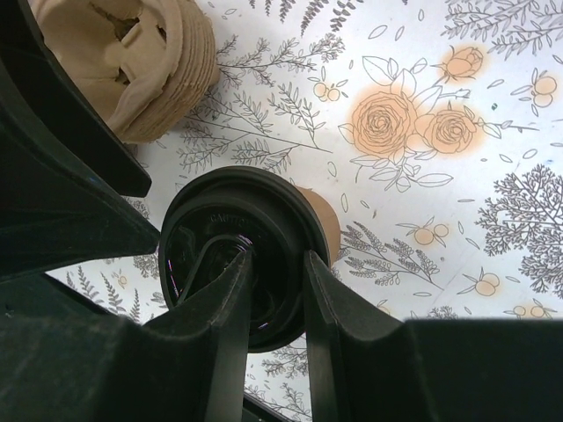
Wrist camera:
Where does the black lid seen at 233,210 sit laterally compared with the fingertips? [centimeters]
Estimate: 1.9 centimeters to the left.
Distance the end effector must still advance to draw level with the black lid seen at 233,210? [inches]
Roughly 0.6 inches ahead of the tips.
